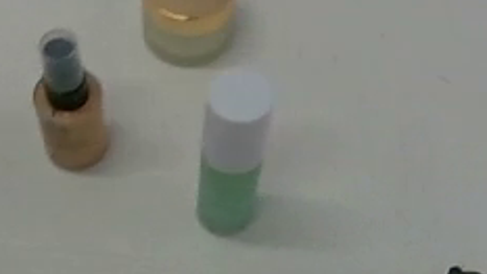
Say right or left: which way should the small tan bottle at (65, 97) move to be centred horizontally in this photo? Right.
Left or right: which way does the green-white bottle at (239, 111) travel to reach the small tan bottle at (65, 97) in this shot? Left.
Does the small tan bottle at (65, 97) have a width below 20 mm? No.
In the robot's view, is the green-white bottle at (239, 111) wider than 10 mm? Yes.
